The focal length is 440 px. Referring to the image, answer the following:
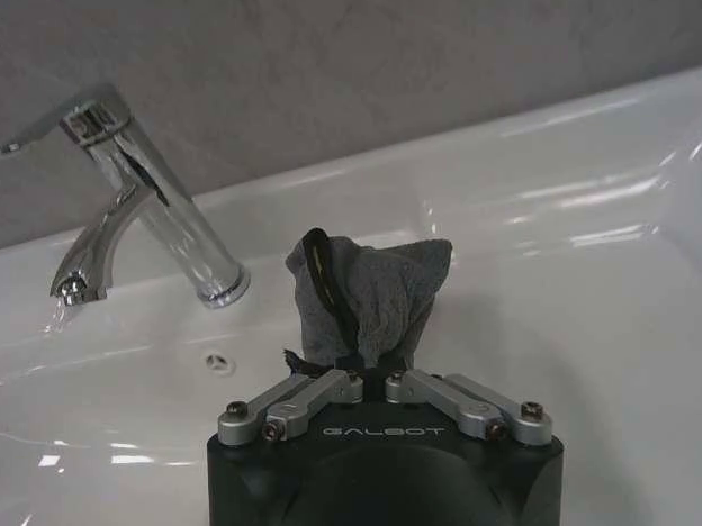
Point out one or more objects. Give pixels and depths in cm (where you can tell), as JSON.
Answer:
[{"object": "towel", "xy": [369, 296]}, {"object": "chrome faucet", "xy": [151, 206], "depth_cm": 31.1}]

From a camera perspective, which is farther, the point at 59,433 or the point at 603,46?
the point at 59,433

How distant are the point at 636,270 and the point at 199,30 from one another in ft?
1.095

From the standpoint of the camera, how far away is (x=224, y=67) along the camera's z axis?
1.082 feet

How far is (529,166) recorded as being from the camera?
1.040ft

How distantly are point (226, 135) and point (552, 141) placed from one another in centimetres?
25.5

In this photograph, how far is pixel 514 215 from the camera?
0.316 metres

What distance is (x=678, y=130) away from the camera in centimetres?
28.9

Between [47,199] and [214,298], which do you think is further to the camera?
[47,199]

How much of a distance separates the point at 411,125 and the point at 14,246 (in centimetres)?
42.1

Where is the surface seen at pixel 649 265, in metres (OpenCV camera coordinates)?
(0.179, 0.002, 0.261)

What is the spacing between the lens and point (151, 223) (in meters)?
0.324

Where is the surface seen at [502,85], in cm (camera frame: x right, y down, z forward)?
(11.2, -13.2, 32.5)

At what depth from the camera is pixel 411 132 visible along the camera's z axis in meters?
0.351

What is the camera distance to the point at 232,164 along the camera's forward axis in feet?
1.259

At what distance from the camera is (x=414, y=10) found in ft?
0.971

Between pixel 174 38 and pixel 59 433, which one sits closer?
pixel 174 38

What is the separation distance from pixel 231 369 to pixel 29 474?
22.2 centimetres
